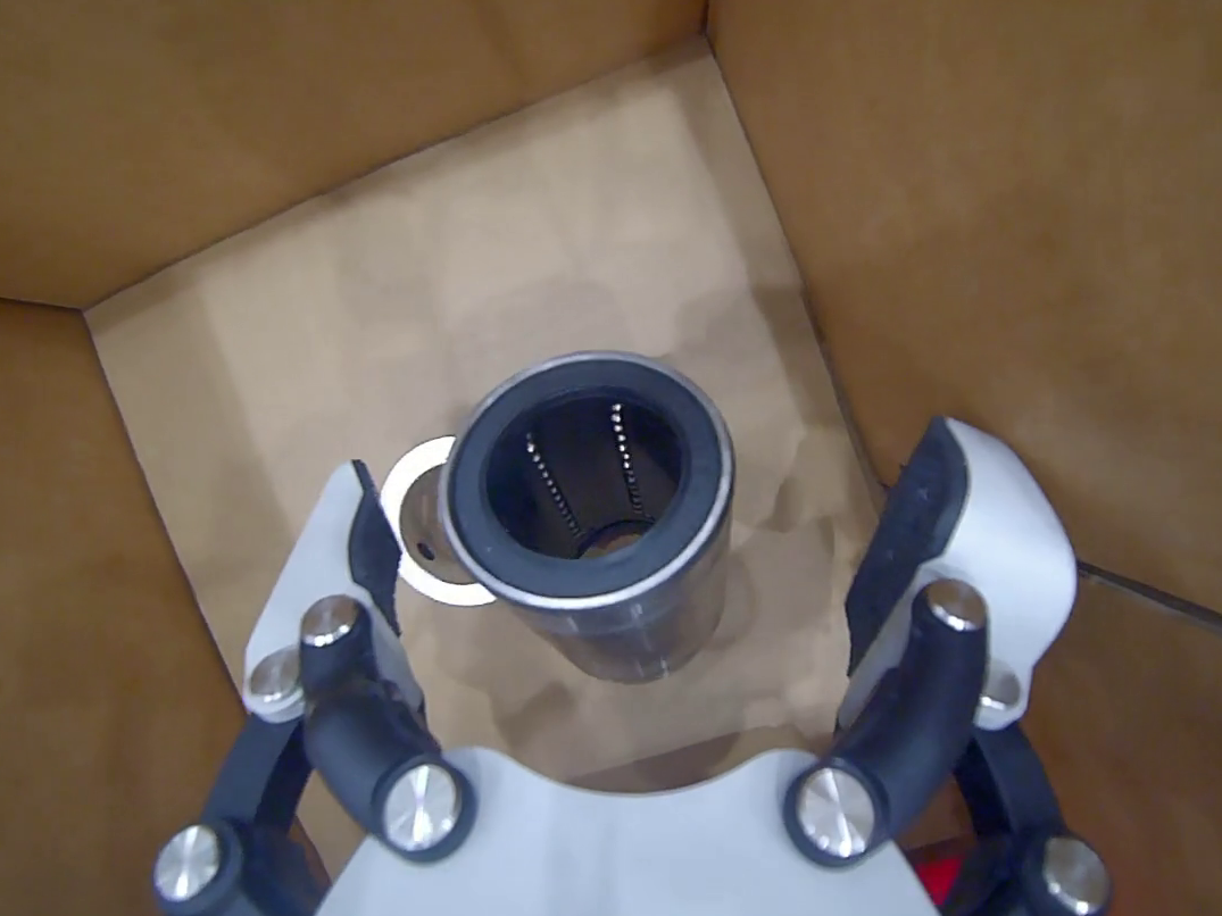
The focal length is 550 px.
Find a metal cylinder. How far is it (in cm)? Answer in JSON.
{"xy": [585, 485], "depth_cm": 12.3}
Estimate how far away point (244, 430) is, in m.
0.170
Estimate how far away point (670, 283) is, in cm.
15.8
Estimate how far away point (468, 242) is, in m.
0.161
